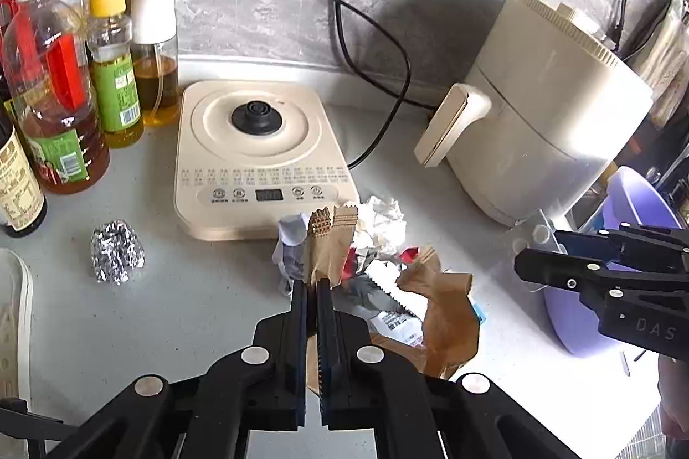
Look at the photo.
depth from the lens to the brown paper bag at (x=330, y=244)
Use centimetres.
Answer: 12.6cm.
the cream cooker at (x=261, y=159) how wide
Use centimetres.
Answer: 16.8cm.
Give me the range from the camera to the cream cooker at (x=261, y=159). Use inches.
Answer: 12.8in.
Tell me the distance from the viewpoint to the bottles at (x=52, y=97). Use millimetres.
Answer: 211mm.
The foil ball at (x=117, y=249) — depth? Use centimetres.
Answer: 22.7cm.
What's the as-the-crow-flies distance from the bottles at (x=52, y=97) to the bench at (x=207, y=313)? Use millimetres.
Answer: 218mm.
